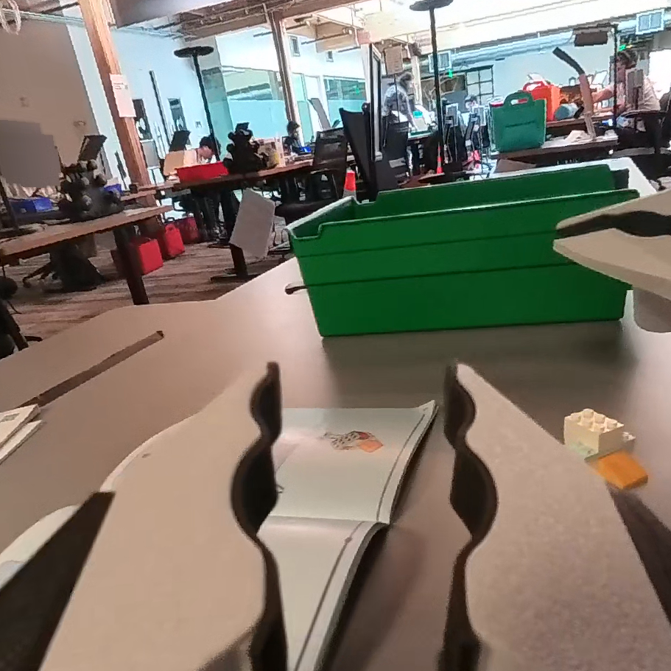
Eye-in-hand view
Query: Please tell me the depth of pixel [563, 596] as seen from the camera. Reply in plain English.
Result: The camera is 7.0 centimetres from pixel [563, 596].
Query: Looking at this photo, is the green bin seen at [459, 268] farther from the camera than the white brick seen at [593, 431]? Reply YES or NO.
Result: YES
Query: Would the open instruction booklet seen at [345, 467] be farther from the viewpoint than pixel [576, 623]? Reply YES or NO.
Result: YES
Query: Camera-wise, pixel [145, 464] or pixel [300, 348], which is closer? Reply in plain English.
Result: The closer one is pixel [145, 464].
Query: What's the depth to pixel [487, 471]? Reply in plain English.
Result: Estimated at 9.5 centimetres.
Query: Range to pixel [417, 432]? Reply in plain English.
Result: It's about 33.8 centimetres away.
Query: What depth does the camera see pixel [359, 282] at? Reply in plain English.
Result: Its depth is about 53.0 centimetres.
